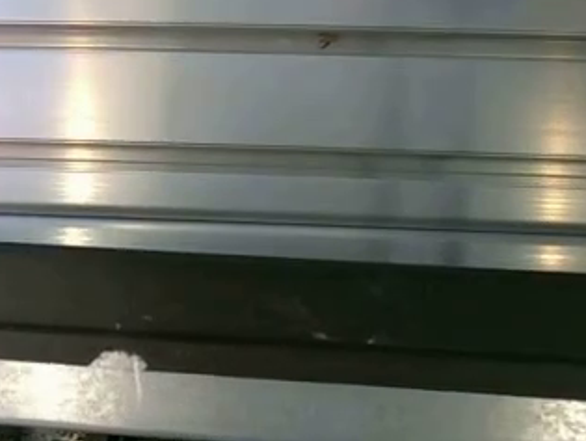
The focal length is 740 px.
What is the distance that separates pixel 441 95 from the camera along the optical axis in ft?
0.849

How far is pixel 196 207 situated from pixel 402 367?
185 mm

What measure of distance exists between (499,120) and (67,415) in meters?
0.214

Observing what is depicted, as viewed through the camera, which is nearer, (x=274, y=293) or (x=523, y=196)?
(x=274, y=293)

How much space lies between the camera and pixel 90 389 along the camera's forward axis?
0.236 feet

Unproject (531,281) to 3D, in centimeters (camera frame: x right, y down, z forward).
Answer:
(2.3, 0.6, 7.3)

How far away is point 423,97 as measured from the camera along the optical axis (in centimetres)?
25.9

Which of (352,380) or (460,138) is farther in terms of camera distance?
(460,138)

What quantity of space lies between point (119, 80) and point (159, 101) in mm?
15

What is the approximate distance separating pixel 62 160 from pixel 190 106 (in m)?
0.048

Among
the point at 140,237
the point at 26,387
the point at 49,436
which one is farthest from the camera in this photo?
the point at 140,237

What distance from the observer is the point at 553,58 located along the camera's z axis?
0.853ft

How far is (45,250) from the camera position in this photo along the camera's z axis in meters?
0.073

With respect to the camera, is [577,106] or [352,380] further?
[577,106]

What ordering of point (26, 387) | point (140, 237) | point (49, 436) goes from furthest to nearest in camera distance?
point (140, 237) > point (49, 436) > point (26, 387)

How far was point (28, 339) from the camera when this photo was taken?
0.235ft

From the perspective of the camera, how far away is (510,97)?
25.9cm

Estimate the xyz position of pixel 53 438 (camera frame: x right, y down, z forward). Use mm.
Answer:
(-74, 68, 219)

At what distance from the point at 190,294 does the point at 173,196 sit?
18.4 centimetres

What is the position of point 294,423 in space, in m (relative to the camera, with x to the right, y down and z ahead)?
(0.000, 0.020, 0.073)

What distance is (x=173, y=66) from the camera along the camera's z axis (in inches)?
10.02

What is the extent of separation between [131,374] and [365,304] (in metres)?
0.024

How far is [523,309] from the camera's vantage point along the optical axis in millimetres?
73
